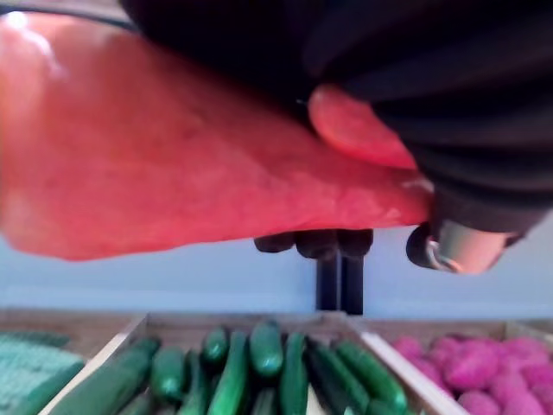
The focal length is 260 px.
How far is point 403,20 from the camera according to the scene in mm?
45

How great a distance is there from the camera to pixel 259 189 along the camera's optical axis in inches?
3.00

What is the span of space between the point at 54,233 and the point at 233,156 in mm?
48

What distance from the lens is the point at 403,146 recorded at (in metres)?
0.071

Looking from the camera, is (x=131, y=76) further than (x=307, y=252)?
No

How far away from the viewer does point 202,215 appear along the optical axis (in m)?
0.082

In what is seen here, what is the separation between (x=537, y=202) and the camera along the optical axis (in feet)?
0.223

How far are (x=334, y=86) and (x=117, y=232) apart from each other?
0.072m

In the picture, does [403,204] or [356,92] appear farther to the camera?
[403,204]

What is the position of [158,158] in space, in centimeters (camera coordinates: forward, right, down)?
(6.5, -3.1, -1.4)

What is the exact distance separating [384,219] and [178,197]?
3.00 inches

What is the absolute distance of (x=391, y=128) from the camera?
63 millimetres

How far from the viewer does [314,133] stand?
3.14 inches

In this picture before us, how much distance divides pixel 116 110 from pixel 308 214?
0.058m

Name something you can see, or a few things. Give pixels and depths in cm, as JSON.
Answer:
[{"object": "carrot", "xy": [174, 164], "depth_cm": 6.7}]

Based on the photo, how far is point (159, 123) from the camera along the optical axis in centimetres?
6.5

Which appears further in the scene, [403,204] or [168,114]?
[403,204]

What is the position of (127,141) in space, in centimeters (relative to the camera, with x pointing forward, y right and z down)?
(6.2, -3.7, -1.8)
